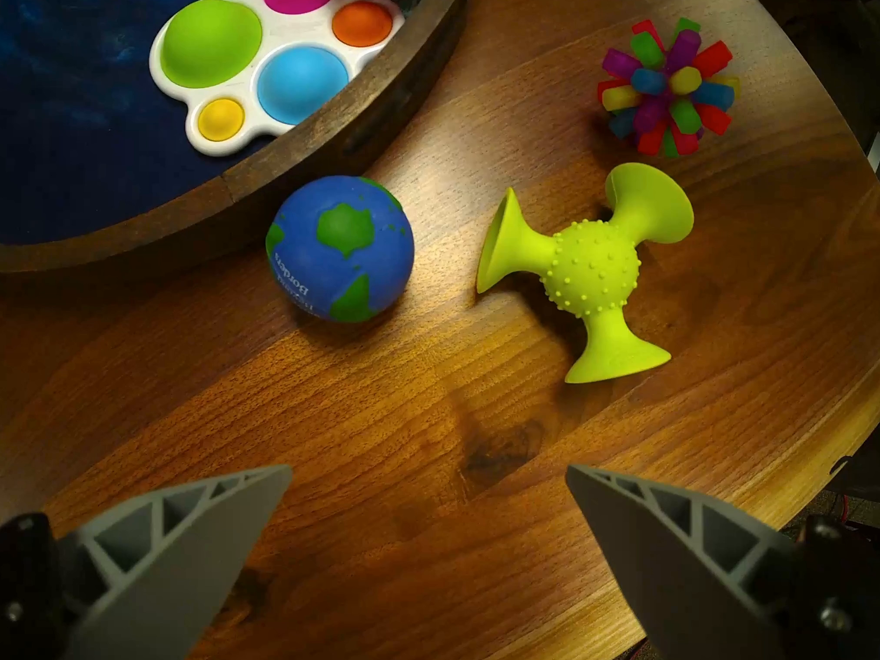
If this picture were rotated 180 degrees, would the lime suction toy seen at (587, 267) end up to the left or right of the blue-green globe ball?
left
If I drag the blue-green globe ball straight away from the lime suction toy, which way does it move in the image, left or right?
left
